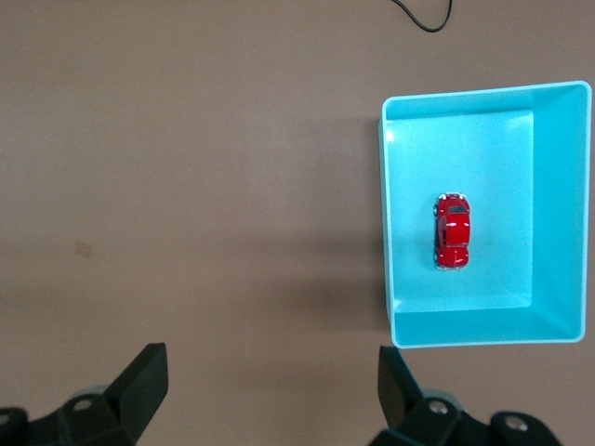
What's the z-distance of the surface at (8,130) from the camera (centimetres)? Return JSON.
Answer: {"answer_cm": 57.8}
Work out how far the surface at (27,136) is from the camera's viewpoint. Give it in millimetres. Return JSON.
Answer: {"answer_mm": 577}
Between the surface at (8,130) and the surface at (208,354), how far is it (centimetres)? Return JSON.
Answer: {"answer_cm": 48.9}
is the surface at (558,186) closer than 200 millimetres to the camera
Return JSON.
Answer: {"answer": false}
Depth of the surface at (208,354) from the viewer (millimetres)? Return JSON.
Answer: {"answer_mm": 596}
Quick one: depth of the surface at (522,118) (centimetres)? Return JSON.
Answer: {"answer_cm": 51.3}
